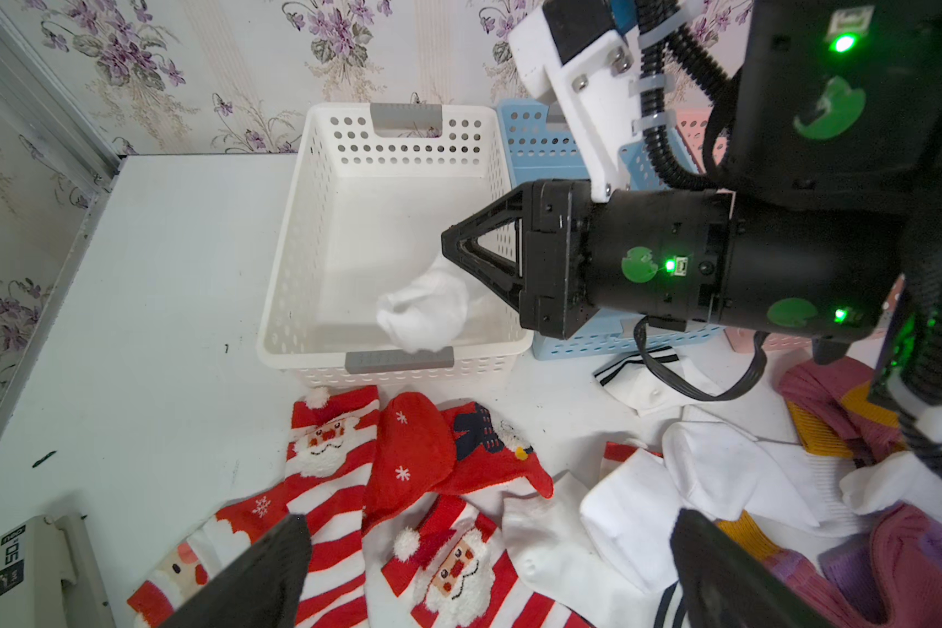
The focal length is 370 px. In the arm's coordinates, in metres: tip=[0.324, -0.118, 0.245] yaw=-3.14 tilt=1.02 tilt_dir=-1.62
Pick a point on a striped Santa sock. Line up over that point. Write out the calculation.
Striped Santa sock: pixel (450, 575)
Spot straight below the gripper: (470, 551)
Gap right in the image ≈ -0.014 m
Gap up in the image ≈ -0.014 m
Image right, in the arm's axes = (cos(yaw), sin(yaw)) = (cos(-3.14), sin(-3.14)) = (-1.000, -0.002)
Image up, in the arm's axes = (-sin(yaw), cos(yaw)) = (0.002, -1.000)
Move = gap right × image right + gap up × image up = -0.014 × (-1.000, -0.002) + (-0.014) × (0.002, -1.000) = (0.014, 0.014) m
New position = tip + move = (0.324, -0.118) + (0.014, 0.014) = (0.338, -0.104) m
Length of the move = √(0.014² + 0.014²) = 0.01980 m
Already lined up (within 0.02 m)? 0.01980 < 0.02, so yes
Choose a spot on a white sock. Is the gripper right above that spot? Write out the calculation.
White sock: pixel (560, 566)
Spot straight below the gripper: (470, 551)
Gap right in the image ≈ 0.069 m
Gap up in the image ≈ -0.009 m
Image right, in the arm's axes = (cos(yaw), sin(yaw)) = (cos(-3.14), sin(-3.14)) = (-1.000, -0.002)
Image up, in the arm's axes = (-sin(yaw), cos(yaw)) = (0.002, -1.000)
Move = gap right × image right + gap up × image up = 0.069 × (-1.000, -0.002) + (-0.009) × (0.002, -1.000) = (-0.069, 0.009) m
New position = tip + move = (0.324, -0.118) + (-0.069, 0.009) = (0.255, -0.109) m
Length of the move = √((-0.069)² + 0.009²) = 0.070 m
Lined up (within 0.02 m)? 0.070 ≥ 0.02, so no
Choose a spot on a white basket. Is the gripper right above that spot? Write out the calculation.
White basket: pixel (376, 198)
Spot straight below the gripper: (470, 551)
Gap right in the image ≈ -0.126 m
Gap up in the image ≈ 0.353 m
Image right, in the arm's axes = (cos(yaw), sin(yaw)) = (cos(-3.14), sin(-3.14)) = (-1.000, -0.002)
Image up, in the arm's axes = (-sin(yaw), cos(yaw)) = (0.002, -1.000)
Move = gap right × image right + gap up × image up = -0.126 × (-1.000, -0.002) + 0.353 × (0.002, -1.000) = (0.127, -0.353) m
New position = tip + move = (0.324, -0.118) + (0.127, -0.353) = (0.451, -0.471) m
Length of the move = √(0.127² + (-0.353)²) = 0.375 m
Lined up (within 0.02 m)? 0.375 ≥ 0.02, so no
